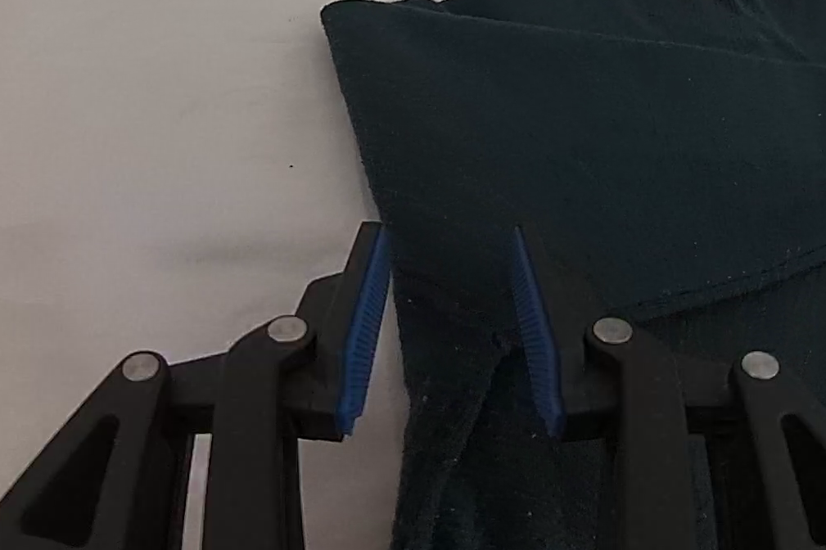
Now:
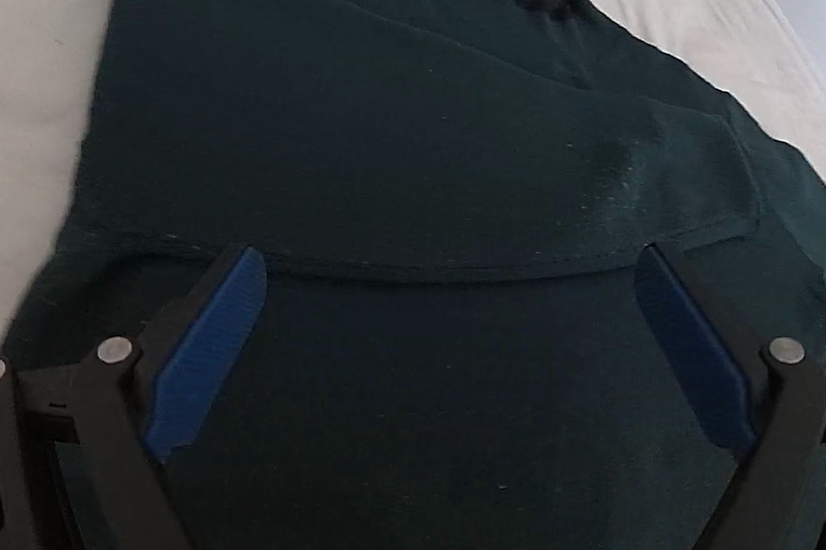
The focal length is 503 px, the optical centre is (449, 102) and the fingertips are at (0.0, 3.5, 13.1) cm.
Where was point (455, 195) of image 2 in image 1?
[757, 187]
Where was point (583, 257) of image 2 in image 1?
out of view
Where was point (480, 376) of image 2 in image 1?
out of view
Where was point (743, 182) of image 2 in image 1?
out of view
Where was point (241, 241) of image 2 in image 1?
[632, 296]
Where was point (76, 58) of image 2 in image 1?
[319, 177]
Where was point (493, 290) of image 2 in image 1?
[821, 268]
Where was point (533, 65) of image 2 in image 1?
[745, 44]
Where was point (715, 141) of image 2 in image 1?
out of view
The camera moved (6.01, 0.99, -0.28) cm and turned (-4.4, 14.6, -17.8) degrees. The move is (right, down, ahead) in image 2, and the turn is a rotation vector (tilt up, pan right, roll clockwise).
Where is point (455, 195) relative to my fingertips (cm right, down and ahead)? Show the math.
Match in image 1: (757, 187)
Lens distortion: too large to triangulate
Depth by eye ≈ 19.9 cm
Right of the camera = (x − centre x) × depth ÷ focal length = (455 − 449) × 19.9 ÷ 503 = 0.2 cm
Down from the camera = (y − centre y) × depth ÷ focal length = (195 − 102) × 19.9 ÷ 503 = 3.7 cm
Offset = (right, down, depth) − fingertips = (0.2, 3.7, 19.9) − (0.0, 3.5, 13.1) = (0.2, 0.2, 6.8) cm
Would the fingertips close on that exact spot? no
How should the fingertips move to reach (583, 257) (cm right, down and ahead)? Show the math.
Match in image 1: out of view, so can't triangulate
Depth by eye ≈ 21.1 cm
Right of the camera ≈ 6.0 cm
Down from the camera ≈ 6.9 cm
Offset = (right, down, depth) − fingertips = (6.0, 6.9, 21.1) − (0.0, 3.5, 13.1) = (6.0, 3.4, 8.0) cm
Would the fingertips close on that exact spot? no
